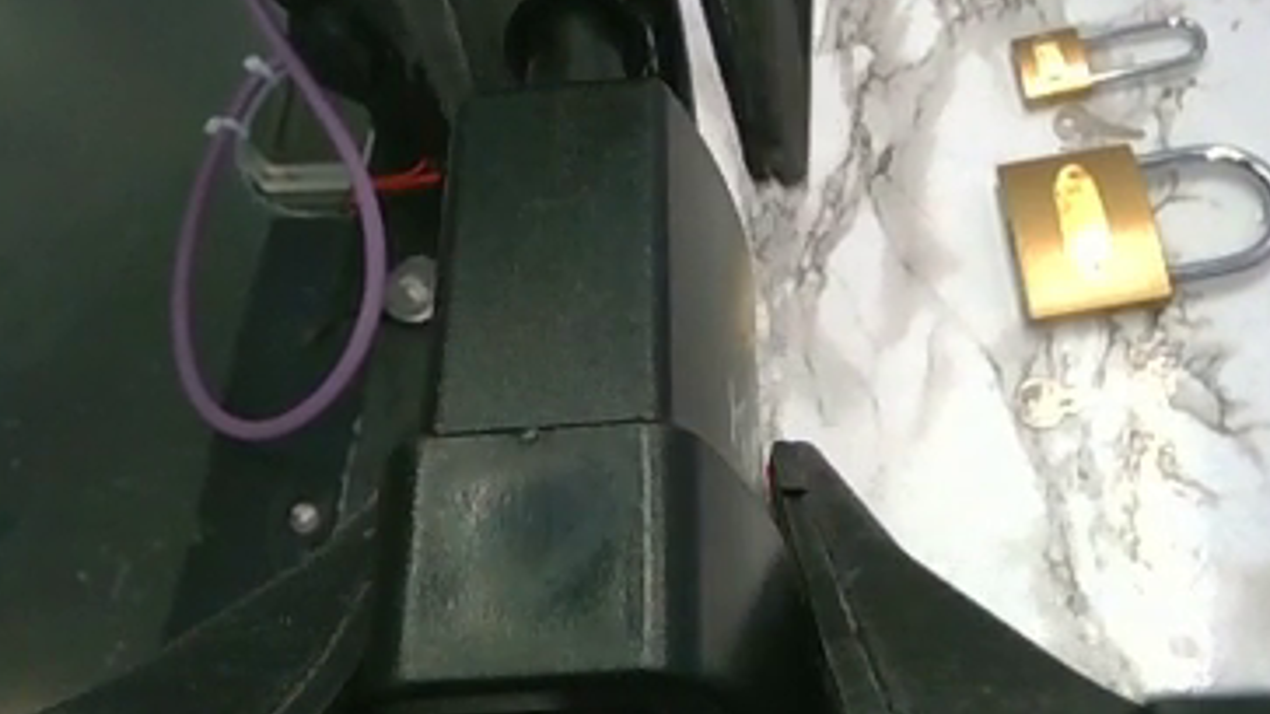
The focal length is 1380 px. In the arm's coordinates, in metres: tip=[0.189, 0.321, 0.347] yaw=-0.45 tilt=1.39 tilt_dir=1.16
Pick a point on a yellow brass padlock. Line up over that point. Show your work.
Yellow brass padlock: pixel (1079, 208)
Where the gripper would land: (624, 476)
Offset right in the picture ≈ 0.098 m
Offset up in the picture ≈ 0.218 m
Picture right, in the arm's axes = (cos(yaw), sin(yaw)) = (cos(-0.45), sin(-0.45)) = (0.900, -0.435)
Picture up, in the arm's axes = (-sin(yaw), cos(yaw)) = (0.435, 0.900)
Move = offset right * picture right + offset up * picture up = 0.098 * (0.900, -0.435) + 0.218 * (0.435, 0.900) = (0.183, 0.154) m
New position = tip + move = (0.189, 0.321) + (0.183, 0.154) = (0.372, 0.475) m
Distance to move = sqrt(0.183^2 + 0.154^2) = 0.239 m
Lined up to begin with (within 0.02 m)? 0.239 >= 0.02, so no
